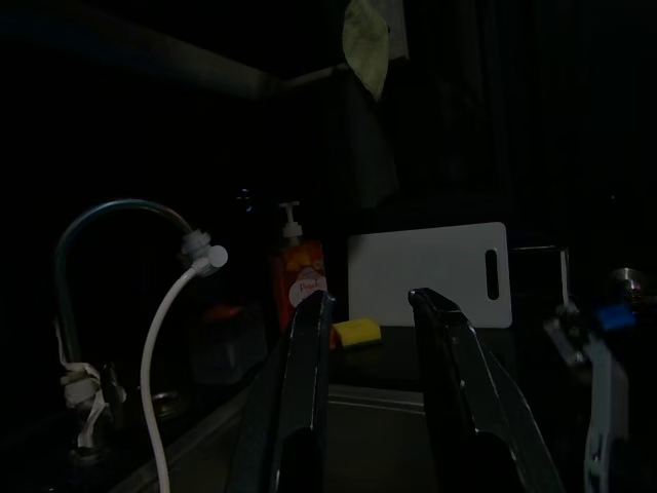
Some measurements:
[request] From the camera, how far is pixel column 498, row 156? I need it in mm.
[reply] 778
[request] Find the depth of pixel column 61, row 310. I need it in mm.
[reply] 440
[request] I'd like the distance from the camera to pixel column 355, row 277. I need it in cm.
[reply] 83.9
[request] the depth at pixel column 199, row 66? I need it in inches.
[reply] 28.5
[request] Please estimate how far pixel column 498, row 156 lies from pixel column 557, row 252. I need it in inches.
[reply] 8.1
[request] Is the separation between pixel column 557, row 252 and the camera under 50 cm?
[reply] no
